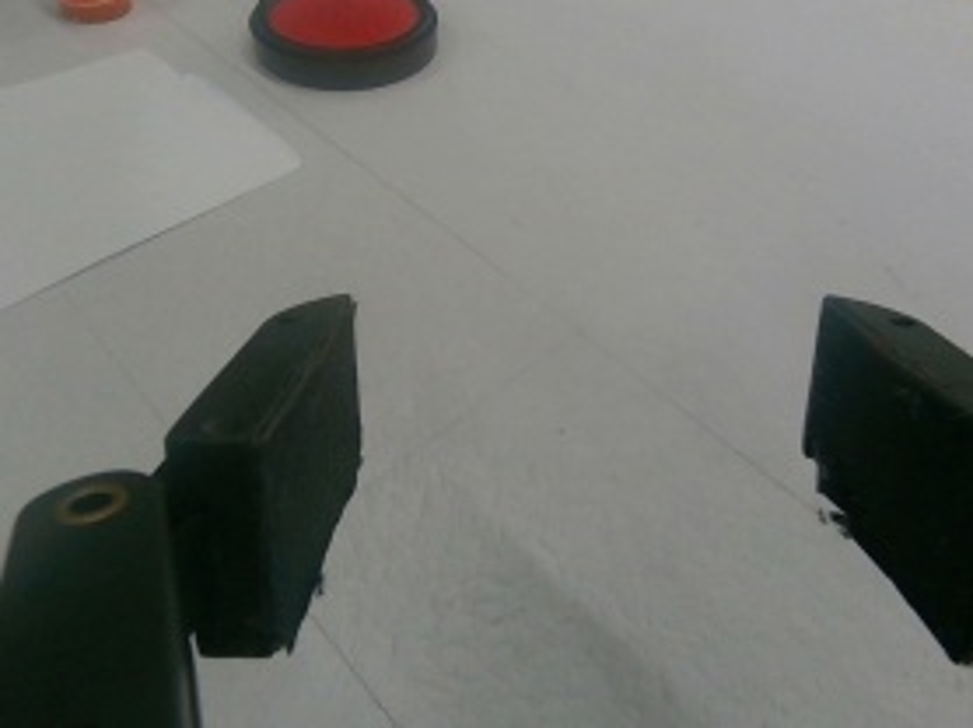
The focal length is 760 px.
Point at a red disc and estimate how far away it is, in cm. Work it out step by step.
Pixel: (341, 15)
Edge pixels: (267, 14), (418, 14)
Apparent span = 418 - 267 = 151 px
Physical span ≈ 5.5 cm
Depth = focal length * physical span / apparent span = 760 * 5.5 / 151 = 27.7 cm
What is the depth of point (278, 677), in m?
0.135
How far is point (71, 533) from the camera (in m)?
0.061
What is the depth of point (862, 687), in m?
0.139
